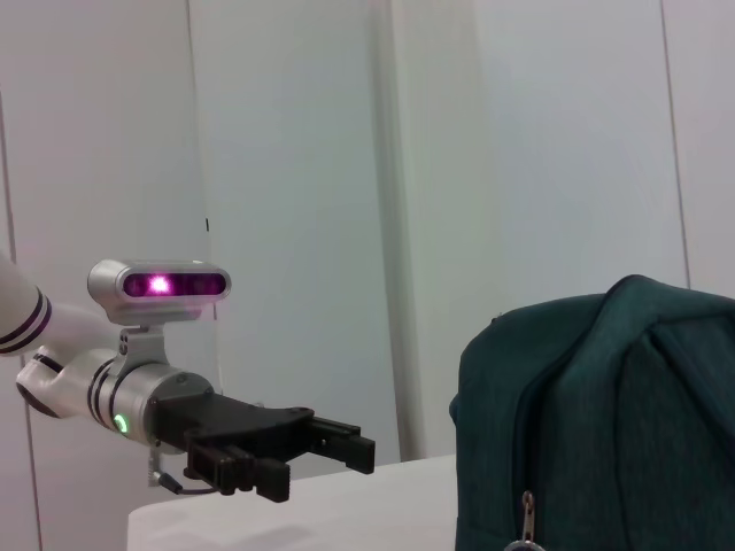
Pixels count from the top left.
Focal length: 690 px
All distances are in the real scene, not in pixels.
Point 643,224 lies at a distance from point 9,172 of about 1.1 m.
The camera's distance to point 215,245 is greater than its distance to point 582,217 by 0.5 m.
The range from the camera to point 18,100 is 1.2 m.
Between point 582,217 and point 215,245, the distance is 0.8 m.
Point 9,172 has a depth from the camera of 1.3 m.
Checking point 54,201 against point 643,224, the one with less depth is point 643,224.
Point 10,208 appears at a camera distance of 1.3 m.
